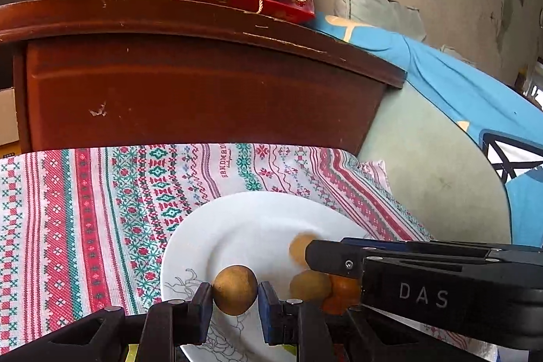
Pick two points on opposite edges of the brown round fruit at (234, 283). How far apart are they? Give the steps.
Actual span: about 2.6 cm
Edges: (234, 265), (234, 315)
Apparent span = 315 - 265 = 50 px
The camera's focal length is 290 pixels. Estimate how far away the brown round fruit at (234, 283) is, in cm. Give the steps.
Distance = focal length * actual span / apparent span = 290 * 2.6 / 50 = 15.1 cm
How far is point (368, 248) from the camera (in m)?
0.141
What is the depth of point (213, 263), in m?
0.206
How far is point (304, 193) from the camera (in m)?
0.316
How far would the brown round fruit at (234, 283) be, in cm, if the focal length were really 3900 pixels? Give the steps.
Distance = focal length * actual span / apparent span = 3900 * 2.6 / 50 = 202.8 cm
